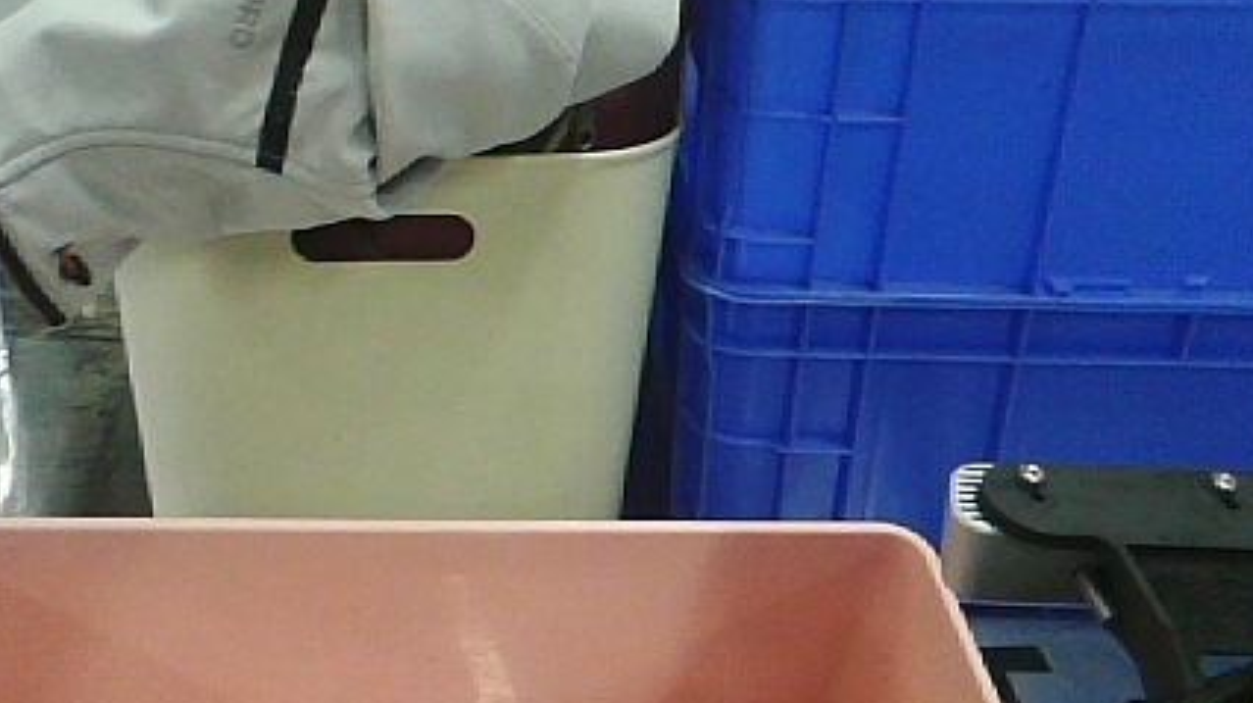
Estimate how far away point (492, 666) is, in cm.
47.6
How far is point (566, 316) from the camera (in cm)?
62.0
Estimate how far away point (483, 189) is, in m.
0.592
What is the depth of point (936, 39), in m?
0.582
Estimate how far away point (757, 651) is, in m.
0.480
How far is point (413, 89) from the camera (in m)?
0.484
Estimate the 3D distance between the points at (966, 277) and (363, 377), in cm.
26.4
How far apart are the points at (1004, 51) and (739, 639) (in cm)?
27.4
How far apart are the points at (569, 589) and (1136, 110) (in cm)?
32.7
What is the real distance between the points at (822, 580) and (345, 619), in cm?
15.3
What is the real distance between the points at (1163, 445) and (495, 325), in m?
0.311
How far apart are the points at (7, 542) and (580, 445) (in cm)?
29.4
